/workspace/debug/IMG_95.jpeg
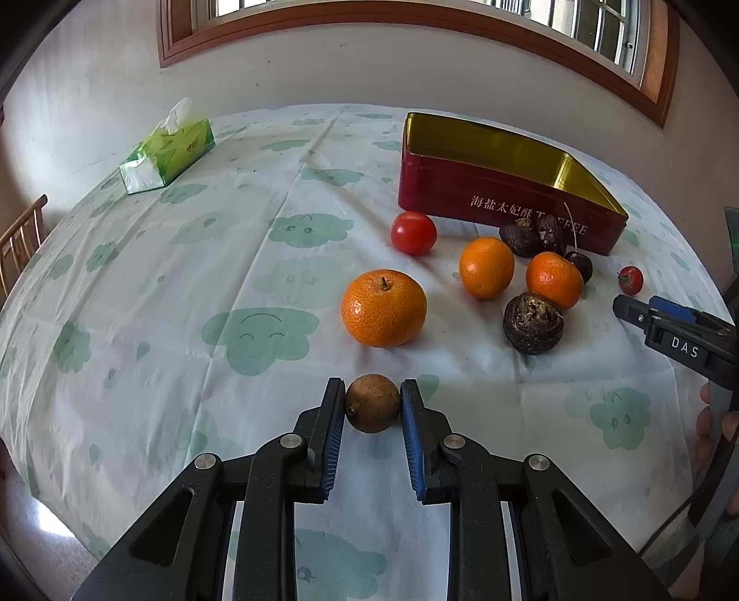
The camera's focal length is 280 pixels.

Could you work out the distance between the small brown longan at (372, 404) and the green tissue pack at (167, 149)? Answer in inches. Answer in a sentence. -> Between the small brown longan at (372, 404) and the green tissue pack at (167, 149), the distance is 15.4in.
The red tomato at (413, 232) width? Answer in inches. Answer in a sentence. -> A grasp on the red tomato at (413, 232) requires a jaw opening of about 1.2in.
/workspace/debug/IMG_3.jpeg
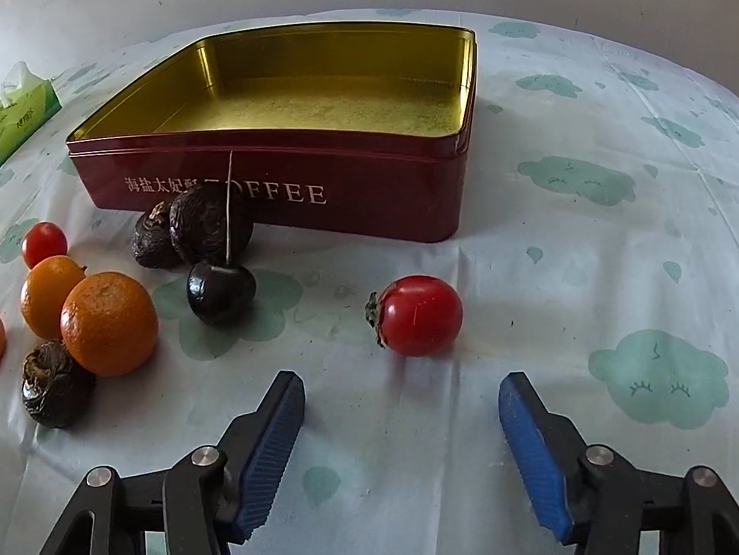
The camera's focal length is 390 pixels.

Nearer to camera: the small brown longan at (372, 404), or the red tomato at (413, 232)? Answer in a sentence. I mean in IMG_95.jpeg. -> Checking the small brown longan at (372, 404) against the red tomato at (413, 232), the one with less depth is the small brown longan.
